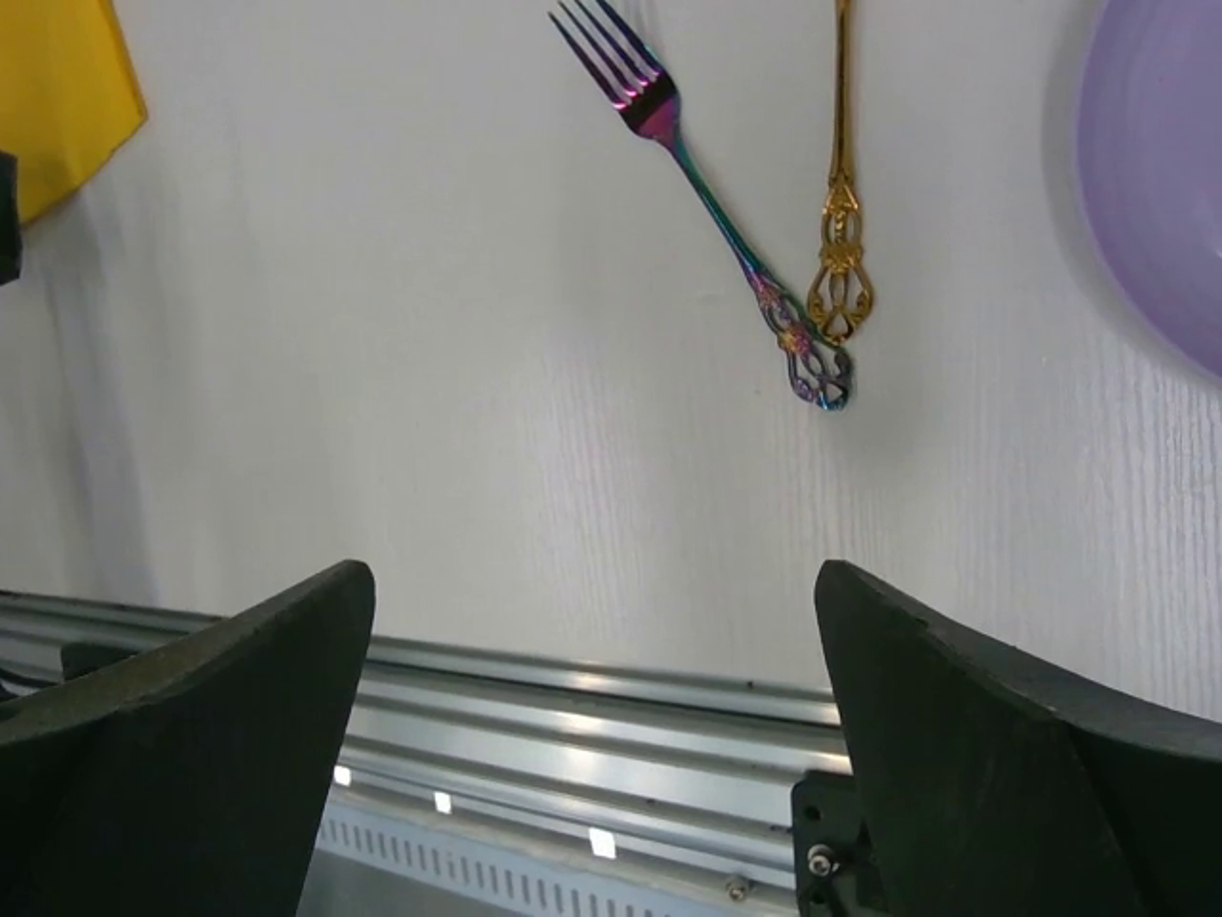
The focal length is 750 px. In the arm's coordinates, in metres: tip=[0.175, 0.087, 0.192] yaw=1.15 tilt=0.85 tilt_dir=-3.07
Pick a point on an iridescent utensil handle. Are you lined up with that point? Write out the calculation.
Iridescent utensil handle: at (821, 363)
Going straight down, the gripper lands at: (807, 456)
Offset right in the picture ≈ 0.004 m
Offset up in the picture ≈ 0.038 m
Picture right, in the arm's axes = (cos(yaw), sin(yaw)) = (cos(1.15), sin(1.15)) = (0.408, 0.913)
Picture up, in the arm's axes = (-sin(yaw), cos(yaw)) = (-0.913, 0.408)
Move = offset right × picture right + offset up × picture up = 0.004 × (0.408, 0.913) + 0.038 × (-0.913, 0.408) = (-0.033, 0.019) m
Goal = tip + move = (0.175, 0.087) + (-0.033, 0.019) = (0.142, 0.106) m
Length of the move = √((-0.033)² + 0.019²) = 0.038 m
Lined up (within 0.02 m)? 0.038 ≥ 0.02, so no
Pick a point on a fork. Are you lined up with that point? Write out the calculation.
Fork: at (631, 77)
Going straight down, the gripper lands at: (807, 456)
Offset right in the picture ≈ -0.079 m
Offset up in the picture ≈ 0.157 m
Picture right, in the arm's axes = (cos(yaw), sin(yaw)) = (cos(1.15), sin(1.15)) = (0.408, 0.913)
Picture up, in the arm's axes = (-sin(yaw), cos(yaw)) = (-0.913, 0.408)
Move = offset right × picture right + offset up × picture up = -0.079 × (0.408, 0.913) + 0.157 × (-0.913, 0.408) = (-0.176, -0.008) m
Goal = tip + move = (0.175, 0.087) + (-0.176, -0.008) = (-0.001, 0.079) m
Length of the move = √((-0.176)² + (-0.008)²) = 0.176 m
Lined up (within 0.02 m)? 0.176 ≥ 0.02, so no
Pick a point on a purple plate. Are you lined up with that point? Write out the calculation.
Purple plate: at (1152, 85)
Going straight down, the gripper lands at: (807, 456)
Offset right in the picture ≈ 0.106 m
Offset up in the picture ≈ 0.130 m
Picture right, in the arm's axes = (cos(yaw), sin(yaw)) = (cos(1.15), sin(1.15)) = (0.408, 0.913)
Picture up, in the arm's axes = (-sin(yaw), cos(yaw)) = (-0.913, 0.408)
Move = offset right × picture right + offset up × picture up = 0.106 × (0.408, 0.913) + 0.130 × (-0.913, 0.408) = (-0.075, 0.150) m
Goal = tip + move = (0.175, 0.087) + (-0.075, 0.150) = (0.100, 0.237) m
Length of the move = √((-0.075)² + 0.150²) = 0.168 m
Lined up (within 0.02 m)? 0.168 ≥ 0.02, so no
